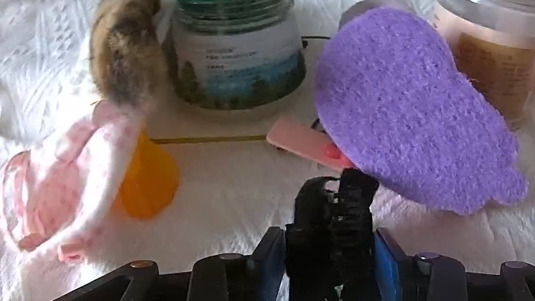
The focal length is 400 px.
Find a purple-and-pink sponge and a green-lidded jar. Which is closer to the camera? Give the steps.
Purple-and-pink sponge: at (396, 105), depth ≈ 17.2 cm
Green-lidded jar: at (237, 42), depth ≈ 20.6 cm
Comparison: 17.2 < 20.6
Closer to the camera: purple-and-pink sponge
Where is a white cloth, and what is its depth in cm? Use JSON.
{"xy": [13, 29], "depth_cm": 26.7}
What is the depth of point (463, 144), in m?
0.163
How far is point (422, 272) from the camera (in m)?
0.099
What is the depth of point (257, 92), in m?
0.223
